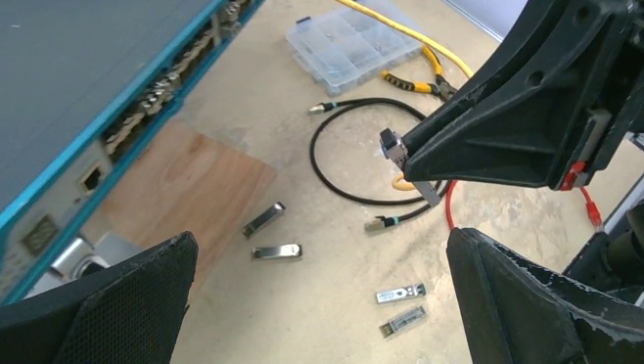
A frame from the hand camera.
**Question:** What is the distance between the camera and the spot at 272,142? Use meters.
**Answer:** 0.60m.

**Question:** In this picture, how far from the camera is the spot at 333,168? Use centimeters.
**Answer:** 59cm.

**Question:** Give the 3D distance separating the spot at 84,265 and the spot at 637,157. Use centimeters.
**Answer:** 78cm.

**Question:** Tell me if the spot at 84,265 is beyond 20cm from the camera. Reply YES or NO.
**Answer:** YES.

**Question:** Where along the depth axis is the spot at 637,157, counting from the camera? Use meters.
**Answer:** 0.64m.

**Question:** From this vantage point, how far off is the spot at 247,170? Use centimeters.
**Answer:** 56cm.

